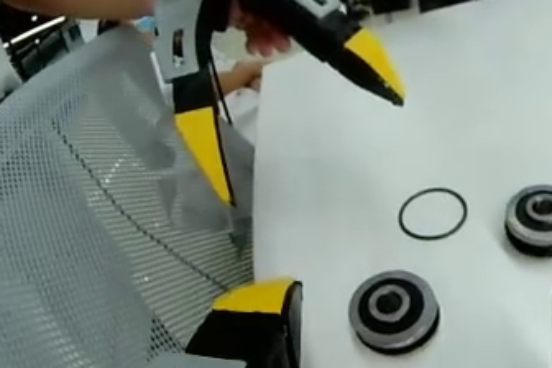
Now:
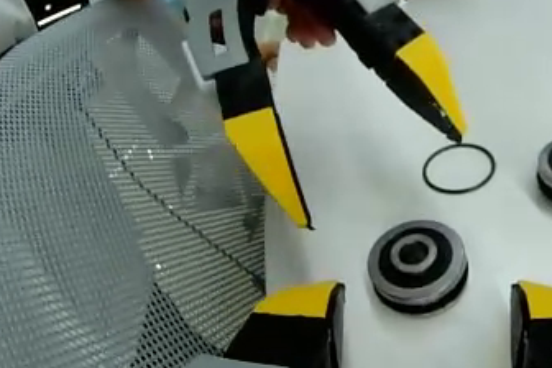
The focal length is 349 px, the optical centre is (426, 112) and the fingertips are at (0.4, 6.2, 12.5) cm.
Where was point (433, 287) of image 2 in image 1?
[408, 333]
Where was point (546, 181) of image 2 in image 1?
[513, 233]
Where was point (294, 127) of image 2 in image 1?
[268, 147]
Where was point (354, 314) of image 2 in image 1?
[338, 353]
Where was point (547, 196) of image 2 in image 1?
[515, 246]
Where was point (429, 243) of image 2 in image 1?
[403, 294]
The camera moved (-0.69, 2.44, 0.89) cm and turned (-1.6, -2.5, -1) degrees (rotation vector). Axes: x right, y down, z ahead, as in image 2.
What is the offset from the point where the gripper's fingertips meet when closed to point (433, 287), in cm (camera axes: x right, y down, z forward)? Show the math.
In image 1: (408, 333)
Lens distortion: too large to triangulate
Depth by eye ≈ 12.3 cm
Right of the camera ≈ 0.3 cm
Down from the camera ≈ 6.8 cm
From the fingertips = (right, down, depth) - fingertips = (0.3, 6.8, 12.3) - (0.4, 6.2, 12.5) = (-0.1, 0.6, -0.2) cm
Is that point where the fingertips would close? yes
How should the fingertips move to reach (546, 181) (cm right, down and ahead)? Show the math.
In image 1: (513, 233)
Lens distortion: too large to triangulate
Depth by eye ≈ 16.4 cm
Right of the camera ≈ 5.9 cm
Down from the camera ≈ 3.5 cm
From the fingertips = (right, down, depth) - fingertips = (5.9, 3.5, 16.4) - (0.4, 6.2, 12.5) = (5.5, -2.7, 3.9) cm
Is that point where the fingertips would close? no
